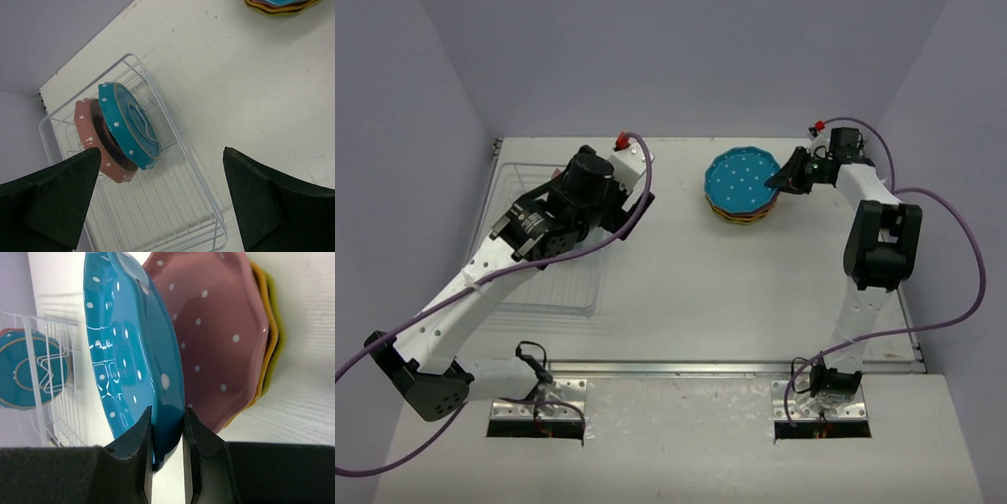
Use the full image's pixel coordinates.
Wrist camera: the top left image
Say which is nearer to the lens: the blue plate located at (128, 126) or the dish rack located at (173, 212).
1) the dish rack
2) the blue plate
2
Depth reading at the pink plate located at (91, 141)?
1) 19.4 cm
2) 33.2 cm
2
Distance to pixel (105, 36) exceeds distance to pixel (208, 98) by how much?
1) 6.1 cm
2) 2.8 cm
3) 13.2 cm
3
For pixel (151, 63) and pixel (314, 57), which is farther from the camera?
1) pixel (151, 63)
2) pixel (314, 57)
1
